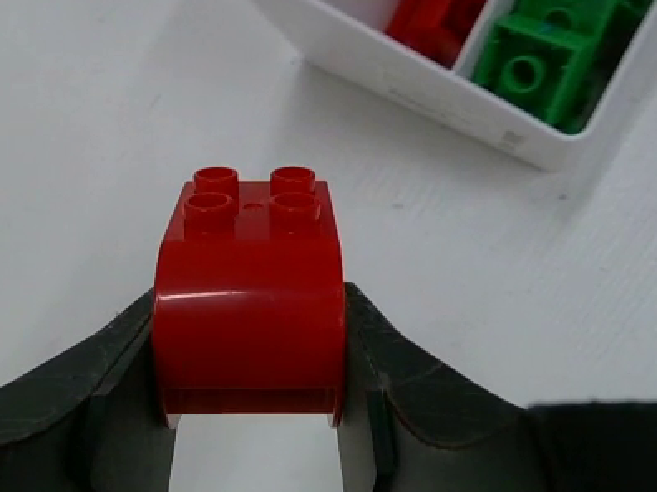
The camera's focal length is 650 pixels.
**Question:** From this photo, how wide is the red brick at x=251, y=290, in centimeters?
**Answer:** 3.2 cm

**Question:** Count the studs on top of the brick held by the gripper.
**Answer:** Four studs.

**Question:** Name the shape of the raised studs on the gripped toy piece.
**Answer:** Short, round cylinders.

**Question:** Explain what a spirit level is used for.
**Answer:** A spirit level is used to check whether a surface is perfectly horizontal or vertical.

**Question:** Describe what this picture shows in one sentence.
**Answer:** A dark gripper holds a red toy brick above a white surface, with a white divided container of red and green bricks at the top right.

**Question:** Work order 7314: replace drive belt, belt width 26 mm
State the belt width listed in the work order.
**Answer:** The belt width listed is 26 mm.

